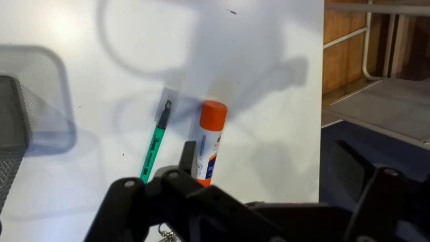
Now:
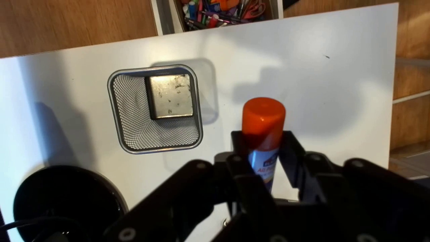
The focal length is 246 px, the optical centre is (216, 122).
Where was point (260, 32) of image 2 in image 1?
out of view
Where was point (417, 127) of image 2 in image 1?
[337, 73]
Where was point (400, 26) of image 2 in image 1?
out of view
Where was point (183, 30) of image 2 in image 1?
out of view
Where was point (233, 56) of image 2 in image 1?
[75, 22]
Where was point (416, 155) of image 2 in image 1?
[337, 101]
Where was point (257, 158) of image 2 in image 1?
moved
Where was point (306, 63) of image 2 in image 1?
[203, 25]
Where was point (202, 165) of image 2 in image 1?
on the gripper
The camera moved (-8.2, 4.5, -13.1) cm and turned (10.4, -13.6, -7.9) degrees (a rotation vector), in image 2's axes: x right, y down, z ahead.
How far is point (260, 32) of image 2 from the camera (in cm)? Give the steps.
Same point in image 1: out of view, so can't triangulate
Depth ≈ 36.7 cm
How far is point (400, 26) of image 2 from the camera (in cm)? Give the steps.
Same point in image 1: out of view, so can't triangulate
Depth ≈ 112.0 cm
